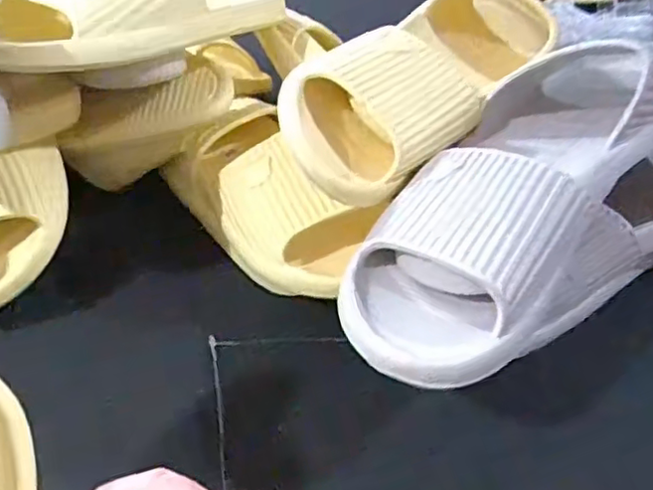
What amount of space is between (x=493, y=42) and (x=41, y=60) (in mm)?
362

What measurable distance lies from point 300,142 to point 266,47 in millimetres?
216

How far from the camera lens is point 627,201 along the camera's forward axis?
67.0 centimetres

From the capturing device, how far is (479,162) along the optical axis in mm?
382

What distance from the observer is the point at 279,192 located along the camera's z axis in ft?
1.411

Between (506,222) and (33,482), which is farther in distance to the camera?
(506,222)

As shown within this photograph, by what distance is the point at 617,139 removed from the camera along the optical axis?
0.392 metres

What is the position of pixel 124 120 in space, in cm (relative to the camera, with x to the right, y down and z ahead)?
(-15.7, -9.7, 50.7)

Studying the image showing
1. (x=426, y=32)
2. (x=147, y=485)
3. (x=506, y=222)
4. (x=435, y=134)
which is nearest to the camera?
(x=147, y=485)

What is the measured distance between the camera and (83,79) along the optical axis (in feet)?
1.538

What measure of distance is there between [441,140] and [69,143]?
286 millimetres

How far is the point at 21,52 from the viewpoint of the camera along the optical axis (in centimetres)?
37.9

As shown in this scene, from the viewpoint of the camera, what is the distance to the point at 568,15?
83.1cm

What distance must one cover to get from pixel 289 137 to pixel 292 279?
91mm

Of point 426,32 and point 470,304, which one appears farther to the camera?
point 426,32

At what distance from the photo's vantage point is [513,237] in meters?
0.344

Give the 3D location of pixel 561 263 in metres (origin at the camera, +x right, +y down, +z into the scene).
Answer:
(0.134, 0.011, 0.376)

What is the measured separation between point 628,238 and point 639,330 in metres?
0.093

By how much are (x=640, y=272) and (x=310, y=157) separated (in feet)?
0.853

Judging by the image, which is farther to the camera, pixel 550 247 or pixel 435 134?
pixel 435 134

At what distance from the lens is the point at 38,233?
1.408 feet

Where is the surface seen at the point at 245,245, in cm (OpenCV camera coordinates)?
(-5.4, 0.0, 43.5)

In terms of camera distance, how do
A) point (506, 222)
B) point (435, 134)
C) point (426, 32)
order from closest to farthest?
point (506, 222), point (435, 134), point (426, 32)
